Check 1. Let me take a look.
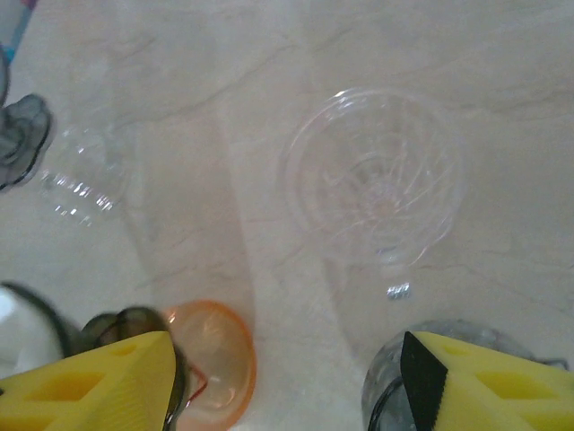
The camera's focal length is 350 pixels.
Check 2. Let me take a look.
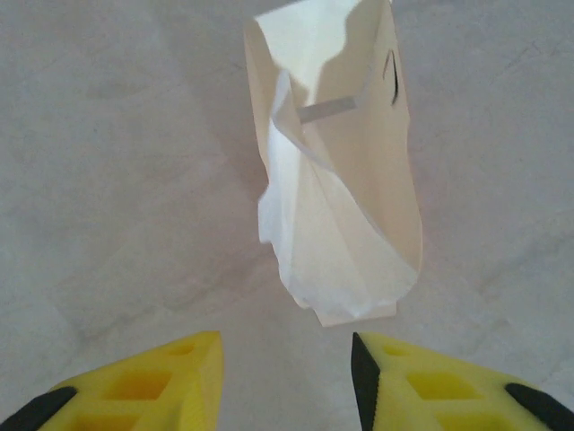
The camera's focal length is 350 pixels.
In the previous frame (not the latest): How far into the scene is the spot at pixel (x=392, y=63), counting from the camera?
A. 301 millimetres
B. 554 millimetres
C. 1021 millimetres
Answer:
A.
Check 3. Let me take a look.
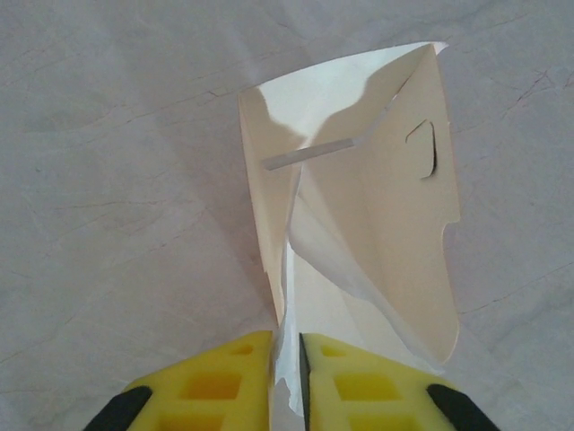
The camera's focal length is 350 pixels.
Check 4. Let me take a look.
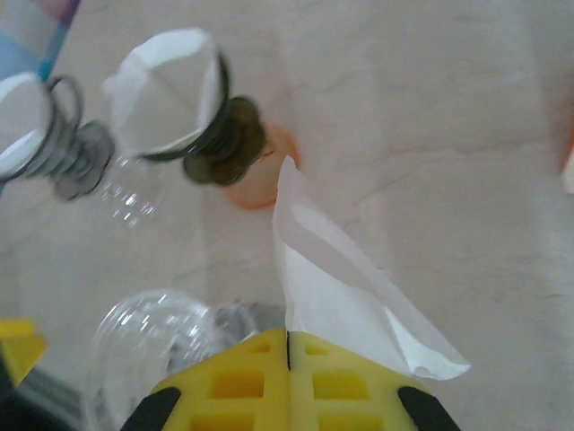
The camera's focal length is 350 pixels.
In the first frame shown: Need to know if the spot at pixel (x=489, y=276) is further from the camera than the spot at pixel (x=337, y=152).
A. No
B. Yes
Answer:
A.
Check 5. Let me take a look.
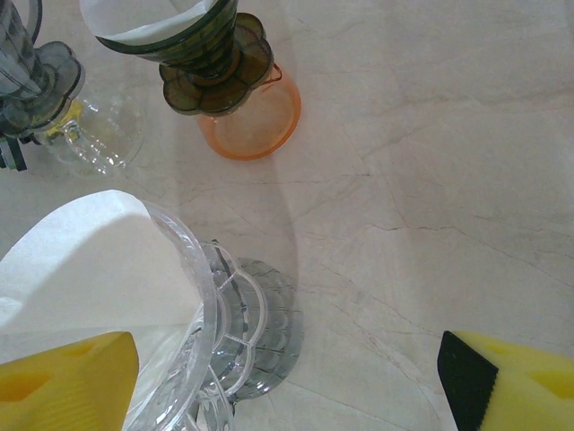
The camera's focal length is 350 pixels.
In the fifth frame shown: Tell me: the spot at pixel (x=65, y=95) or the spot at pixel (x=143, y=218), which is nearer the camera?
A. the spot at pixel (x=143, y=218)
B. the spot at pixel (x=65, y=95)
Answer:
A.
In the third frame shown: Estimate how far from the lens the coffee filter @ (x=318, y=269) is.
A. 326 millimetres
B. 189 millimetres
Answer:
B.
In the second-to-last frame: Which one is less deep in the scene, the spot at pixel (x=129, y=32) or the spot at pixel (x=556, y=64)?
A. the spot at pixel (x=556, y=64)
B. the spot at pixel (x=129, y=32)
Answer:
A.
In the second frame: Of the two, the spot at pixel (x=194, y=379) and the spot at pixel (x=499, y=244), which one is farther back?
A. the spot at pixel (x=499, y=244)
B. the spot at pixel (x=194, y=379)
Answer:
A.
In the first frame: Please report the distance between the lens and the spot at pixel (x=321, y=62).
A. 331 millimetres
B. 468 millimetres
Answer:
A.
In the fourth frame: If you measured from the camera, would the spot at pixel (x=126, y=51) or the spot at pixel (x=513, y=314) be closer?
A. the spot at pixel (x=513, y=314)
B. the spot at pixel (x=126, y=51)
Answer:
A.
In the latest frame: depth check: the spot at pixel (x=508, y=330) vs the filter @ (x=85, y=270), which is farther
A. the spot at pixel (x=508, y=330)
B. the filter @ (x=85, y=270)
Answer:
A.
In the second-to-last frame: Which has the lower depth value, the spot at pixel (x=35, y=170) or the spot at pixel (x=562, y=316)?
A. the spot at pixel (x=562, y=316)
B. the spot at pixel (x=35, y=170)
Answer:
A.
